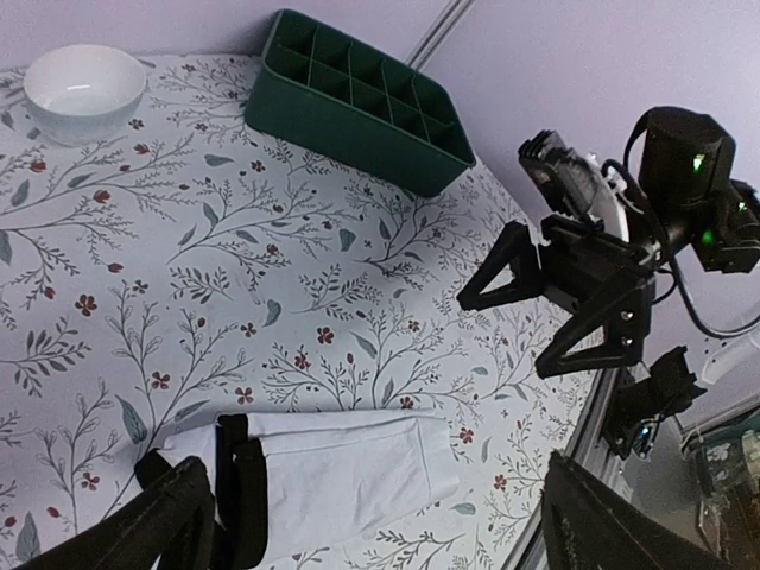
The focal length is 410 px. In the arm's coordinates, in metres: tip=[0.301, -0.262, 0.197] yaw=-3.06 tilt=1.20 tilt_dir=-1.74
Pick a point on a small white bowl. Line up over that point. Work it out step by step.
Small white bowl: at (83, 89)
Where the gripper would land: (231, 515)
Error right in the picture ≈ -0.235 m
Error up in the picture ≈ 0.302 m
Picture right, in the arm's axes = (cos(yaw), sin(yaw)) = (cos(-3.06), sin(-3.06)) = (-0.997, -0.082)
Picture up, in the arm's axes = (-sin(yaw), cos(yaw)) = (0.082, -0.997)
Move = error right * picture right + error up * picture up = -0.235 * (-0.997, -0.082) + 0.302 * (0.082, -0.997) = (0.259, -0.282) m
Goal = tip + move = (0.301, -0.262) + (0.259, -0.282) = (0.560, -0.544) m
Distance to move = sqrt(0.259^2 + (-0.282)^2) = 0.383 m
Lined up to begin with (within 0.02 m)? 0.383 >= 0.02, so no
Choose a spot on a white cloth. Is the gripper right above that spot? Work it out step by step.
White cloth: at (347, 472)
Where the gripper would land: (231, 515)
Error right in the picture ≈ 0.078 m
Error up in the picture ≈ 0.041 m
Picture right, in the arm's axes = (cos(yaw), sin(yaw)) = (cos(-3.06), sin(-3.06)) = (-0.997, -0.082)
Picture up, in the arm's axes = (-sin(yaw), cos(yaw)) = (0.082, -0.997)
Move = error right * picture right + error up * picture up = 0.078 * (-0.997, -0.082) + 0.041 * (0.082, -0.997) = (-0.074, -0.047) m
Goal = tip + move = (0.301, -0.262) + (-0.074, -0.047) = (0.227, -0.309) m
Distance to move = sqrt((-0.074)^2 + (-0.047)^2) = 0.088 m
Lined up (within 0.02 m)? 0.088 >= 0.02, so no
